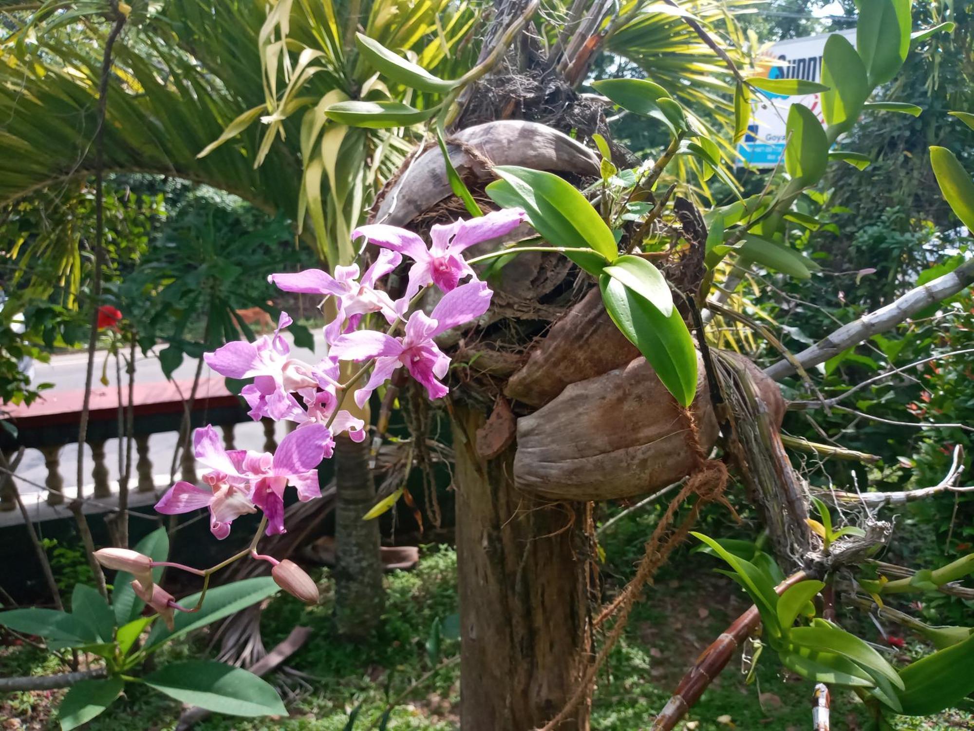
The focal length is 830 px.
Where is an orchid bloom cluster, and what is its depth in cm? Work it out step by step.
Position in the image: (322, 378)
Endpoints: (141, 588), (509, 208)
Apparent size = √((509 − 141)² + (588 − 208)²) = 529 px
True size ≈ 35.8 cm
Distance = focal length × true size ÷ apparent size = 830 × 35.8 ÷ 529 = 56.2 cm
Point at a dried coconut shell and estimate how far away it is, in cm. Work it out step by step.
Position in the image: (611, 436)
Endpoints: (514, 464), (711, 409)
Apparent size = √((711 − 514)² + (464 − 409)²) = 205 px
True size ≈ 18.4 cm
Distance = focal length × true size ÷ apparent size = 830 × 18.4 ÷ 205 = 74.5 cm
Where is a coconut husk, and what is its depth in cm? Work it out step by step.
Position in the image: (478, 164)
Endpoints: (381, 196), (573, 139)
Apparent size = √((573 − 381)² + (196 − 139)²) = 200 px
True size ≈ 20.2 cm
Distance = focal length × true size ÷ apparent size = 830 × 20.2 ÷ 200 = 83.8 cm
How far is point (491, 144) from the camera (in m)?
0.827
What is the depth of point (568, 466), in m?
0.753
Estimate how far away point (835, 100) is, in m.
0.779
